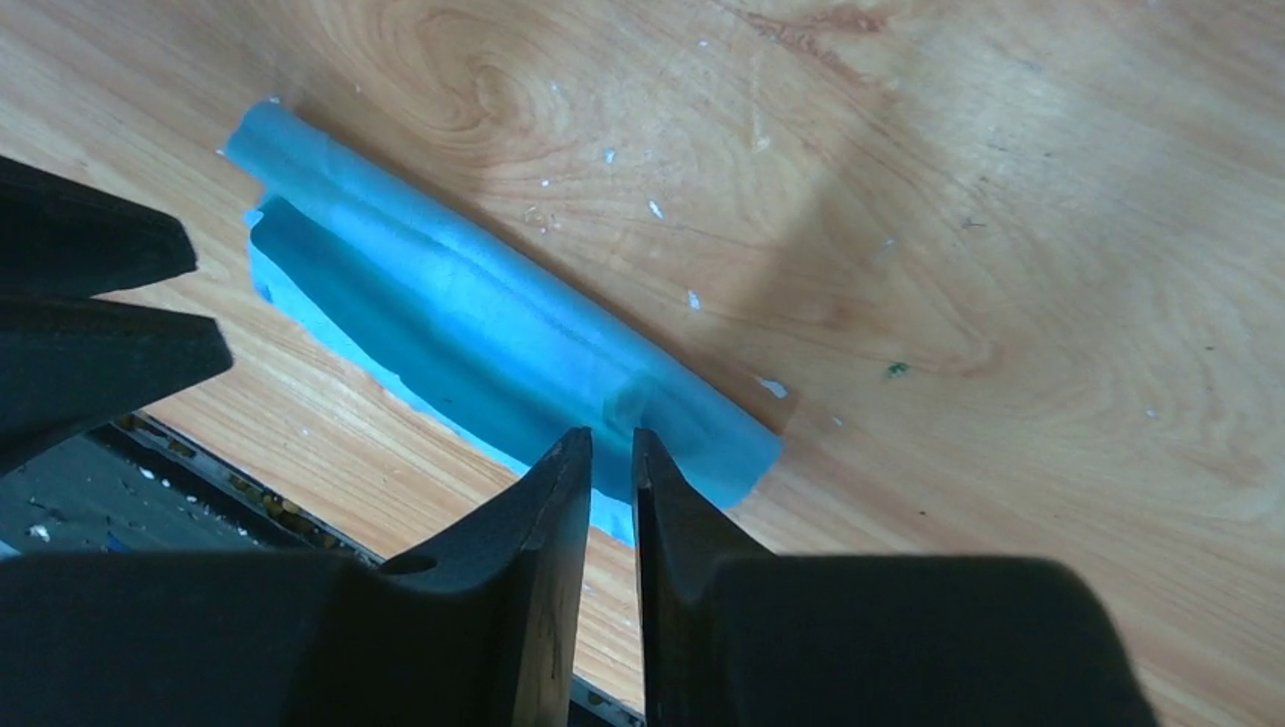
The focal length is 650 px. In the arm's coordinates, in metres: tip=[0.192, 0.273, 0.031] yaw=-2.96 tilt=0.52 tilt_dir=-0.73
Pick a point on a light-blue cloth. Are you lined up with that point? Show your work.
Light-blue cloth: pixel (470, 332)
Spot straight below the gripper: (618, 433)
Gap right in the picture ≈ -0.037 m
Gap up in the picture ≈ 0.020 m
Picture right, in the arm's axes = (cos(yaw), sin(yaw)) = (cos(-2.96), sin(-2.96)) = (-0.984, -0.181)
Picture up, in the arm's axes = (-sin(yaw), cos(yaw)) = (0.181, -0.984)
Move = gap right · picture right + gap up · picture up = -0.037 · (-0.984, -0.181) + 0.020 · (0.181, -0.984) = (0.040, -0.013) m
New position = tip + move = (0.192, 0.273) + (0.040, -0.013) = (0.232, 0.260) m
Distance to move = √(0.040² + (-0.013)²) = 0.042 m
Lined up (within 0.02 m)? 0.042 ≥ 0.02, so no
